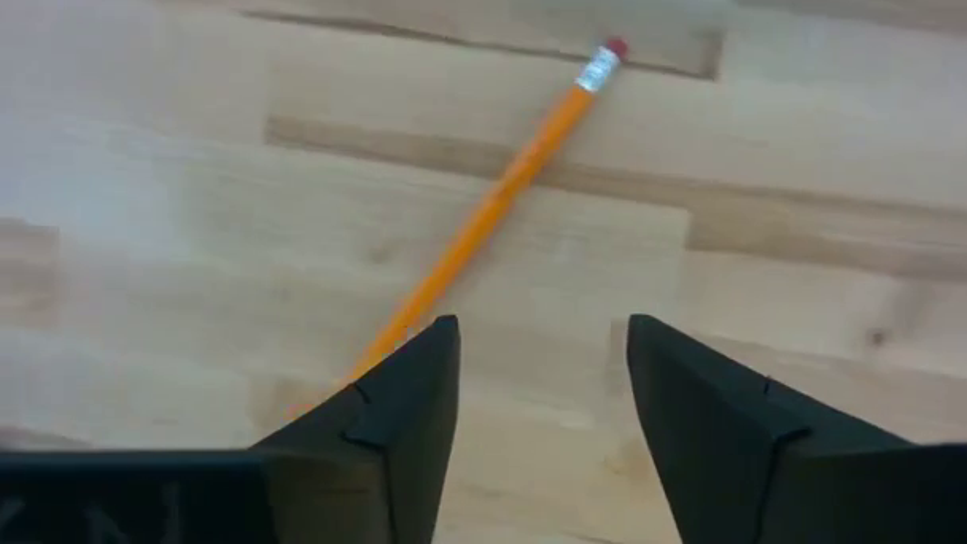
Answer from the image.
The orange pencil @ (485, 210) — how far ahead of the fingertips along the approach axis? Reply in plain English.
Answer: In the pointing direction, the distance still to close between the jaws and the orange pencil @ (485, 210) is 0.084m.
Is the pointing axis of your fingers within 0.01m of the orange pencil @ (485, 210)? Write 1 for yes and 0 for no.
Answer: 0
